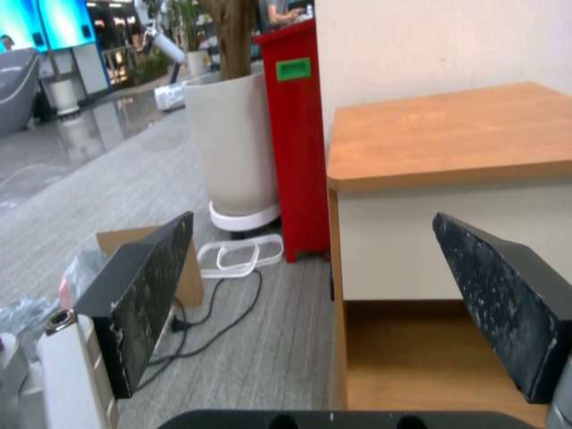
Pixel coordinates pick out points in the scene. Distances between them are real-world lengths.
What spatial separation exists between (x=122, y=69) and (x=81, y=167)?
162.03 inches

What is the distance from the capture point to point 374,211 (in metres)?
0.40

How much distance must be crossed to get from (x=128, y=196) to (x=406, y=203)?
1759 millimetres

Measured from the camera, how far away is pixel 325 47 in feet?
2.12

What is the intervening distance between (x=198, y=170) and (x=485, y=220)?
5.739 feet

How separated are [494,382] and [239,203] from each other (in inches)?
32.90

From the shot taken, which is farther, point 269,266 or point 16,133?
point 16,133

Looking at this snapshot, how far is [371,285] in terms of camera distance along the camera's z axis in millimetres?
441

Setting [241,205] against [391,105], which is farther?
[241,205]

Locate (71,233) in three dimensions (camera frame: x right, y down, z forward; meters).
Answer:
(-1.116, 0.076, 1.496)

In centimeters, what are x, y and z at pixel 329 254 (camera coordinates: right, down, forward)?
(15.4, 10.9, 103.5)

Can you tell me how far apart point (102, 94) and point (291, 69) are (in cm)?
578.0

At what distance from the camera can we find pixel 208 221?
53.07 inches

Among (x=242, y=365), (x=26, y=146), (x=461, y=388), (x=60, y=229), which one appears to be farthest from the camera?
(x=26, y=146)

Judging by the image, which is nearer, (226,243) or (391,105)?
(391,105)

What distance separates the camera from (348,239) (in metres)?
0.42

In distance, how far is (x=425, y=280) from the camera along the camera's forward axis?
0.42 meters

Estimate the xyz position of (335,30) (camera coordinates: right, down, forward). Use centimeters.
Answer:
(10.9, -29.9, 63.0)

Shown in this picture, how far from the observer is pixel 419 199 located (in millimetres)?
378

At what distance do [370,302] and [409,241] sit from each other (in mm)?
365

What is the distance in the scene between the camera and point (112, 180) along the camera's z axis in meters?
2.03

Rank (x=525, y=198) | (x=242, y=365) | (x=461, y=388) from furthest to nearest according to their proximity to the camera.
(x=242, y=365) > (x=461, y=388) > (x=525, y=198)

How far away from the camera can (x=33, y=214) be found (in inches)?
70.29
